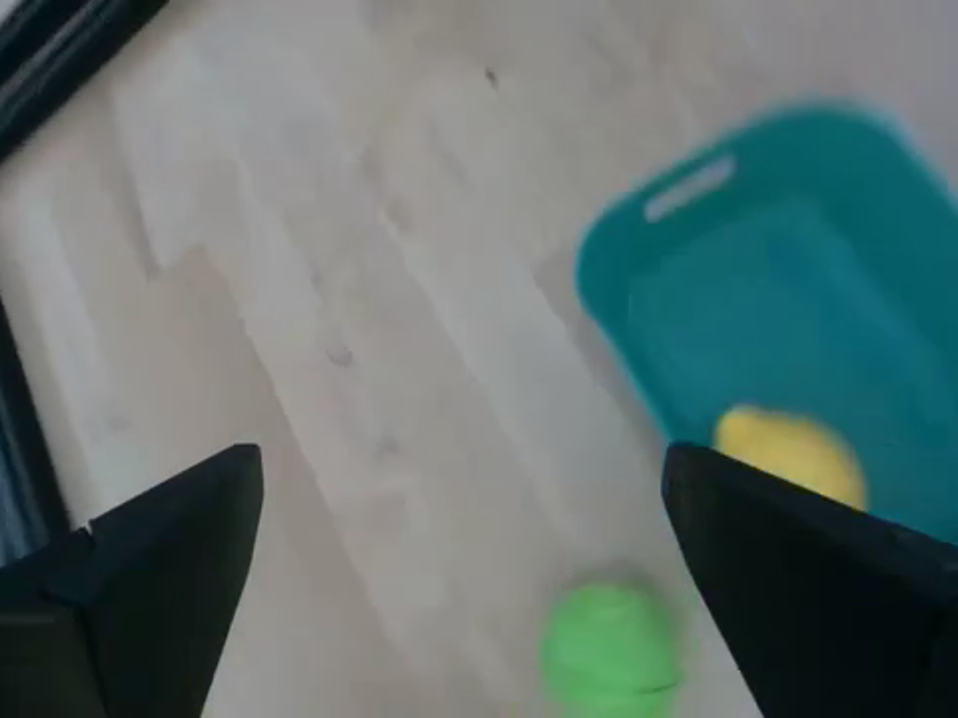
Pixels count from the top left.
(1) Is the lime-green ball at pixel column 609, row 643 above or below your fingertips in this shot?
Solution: In the shot, the lime-green ball at pixel column 609, row 643 is below the fingertips.
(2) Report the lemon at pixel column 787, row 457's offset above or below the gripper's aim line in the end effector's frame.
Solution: The TCP, moving up or down in gripper coordinates to center on the lemon at pixel column 787, row 457, needs to go 0.040 m down.
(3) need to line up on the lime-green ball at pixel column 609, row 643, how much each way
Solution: Move 0.057 m to the right and 0.108 m down.
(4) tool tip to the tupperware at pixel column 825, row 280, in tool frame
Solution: The fingertips need to go 0.142 m to the right, 0.005 m up and 0.136 m forward.
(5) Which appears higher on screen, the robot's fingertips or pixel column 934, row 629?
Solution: In the shot, the robot's fingertips appear higher than pixel column 934, row 629.
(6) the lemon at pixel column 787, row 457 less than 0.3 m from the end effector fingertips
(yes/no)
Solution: yes
